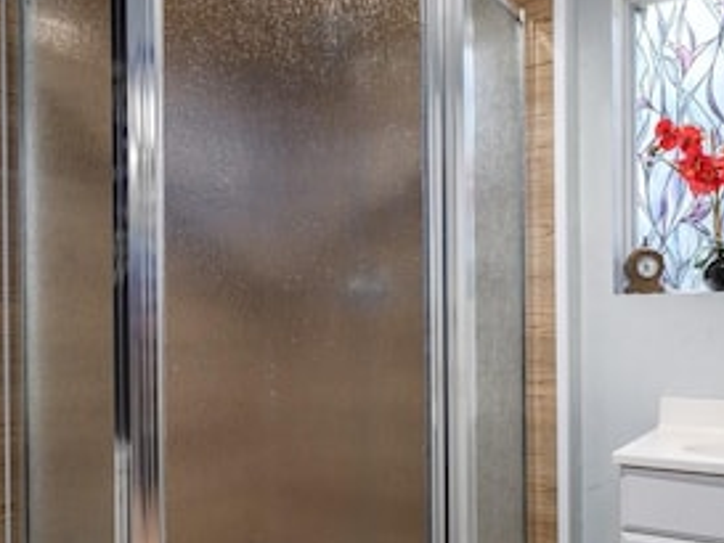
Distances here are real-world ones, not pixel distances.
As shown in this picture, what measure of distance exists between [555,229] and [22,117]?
4.71 ft

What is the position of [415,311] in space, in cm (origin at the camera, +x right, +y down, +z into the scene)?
(13, 10, 173)

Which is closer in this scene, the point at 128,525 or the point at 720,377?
the point at 128,525

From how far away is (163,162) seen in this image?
1.62 m

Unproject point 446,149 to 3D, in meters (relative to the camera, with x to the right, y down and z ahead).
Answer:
(0.20, -0.28, 1.77)

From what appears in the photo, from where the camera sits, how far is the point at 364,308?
171cm

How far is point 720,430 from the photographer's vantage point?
1.91 m

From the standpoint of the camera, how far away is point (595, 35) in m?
2.24

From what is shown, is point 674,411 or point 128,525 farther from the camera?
point 674,411

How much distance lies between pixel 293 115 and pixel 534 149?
803 mm

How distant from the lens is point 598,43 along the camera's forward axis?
2.23m

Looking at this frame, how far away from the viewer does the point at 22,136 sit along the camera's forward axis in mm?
1845

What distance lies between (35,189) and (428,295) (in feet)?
3.21

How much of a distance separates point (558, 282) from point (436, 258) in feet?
1.71

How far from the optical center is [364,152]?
1.75 m

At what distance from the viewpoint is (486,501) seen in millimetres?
1824

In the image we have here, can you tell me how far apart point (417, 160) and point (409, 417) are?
614mm

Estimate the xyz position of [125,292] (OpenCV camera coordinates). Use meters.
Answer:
(-0.50, 0.05, 1.57)

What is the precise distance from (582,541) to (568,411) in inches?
15.9

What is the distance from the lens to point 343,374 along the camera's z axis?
1.69 m

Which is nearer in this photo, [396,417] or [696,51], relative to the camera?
[396,417]
